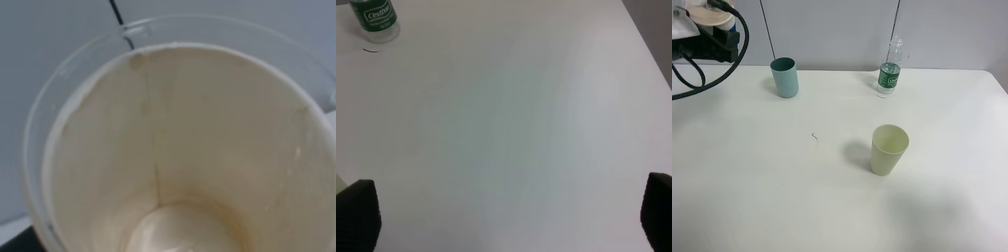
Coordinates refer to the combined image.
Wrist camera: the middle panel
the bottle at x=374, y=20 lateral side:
left
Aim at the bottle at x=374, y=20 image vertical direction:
up
